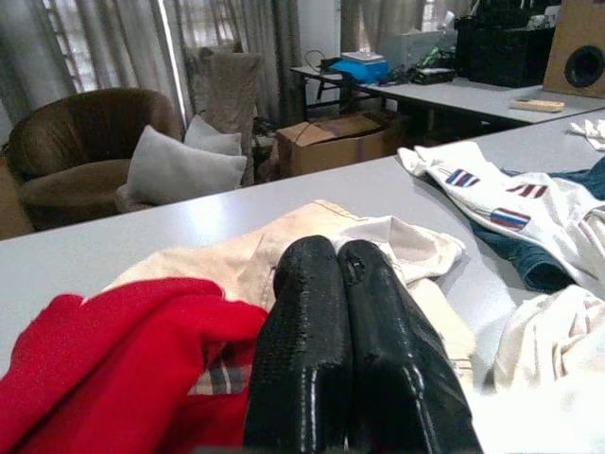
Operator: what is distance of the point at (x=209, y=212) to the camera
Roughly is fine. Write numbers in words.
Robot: six hundred thirteen millimetres
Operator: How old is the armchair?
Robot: Can't tell from the photo.
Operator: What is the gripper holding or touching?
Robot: Nothing clearly held; it's over some clothes.
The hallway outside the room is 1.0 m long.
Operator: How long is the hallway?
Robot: The hallway is 1.0 m long.
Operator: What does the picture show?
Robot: A black gripper over a light table strewn with red, beige, white and blue fabric items, with a brown armchair, grey cushions, a cardboard box and another cluttered table behind.
